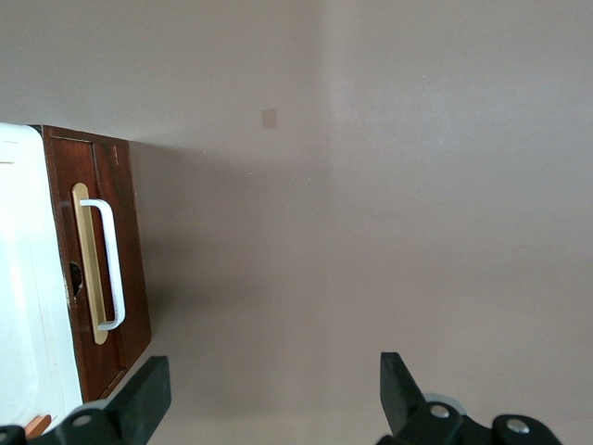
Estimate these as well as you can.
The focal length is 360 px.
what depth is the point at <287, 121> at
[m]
0.577 meters

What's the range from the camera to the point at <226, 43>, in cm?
55.4 centimeters

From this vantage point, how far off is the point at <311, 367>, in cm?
65.5 centimeters

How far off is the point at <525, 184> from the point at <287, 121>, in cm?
41.5 centimeters

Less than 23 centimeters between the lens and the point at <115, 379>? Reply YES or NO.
NO

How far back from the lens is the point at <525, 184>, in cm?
60.6 centimeters

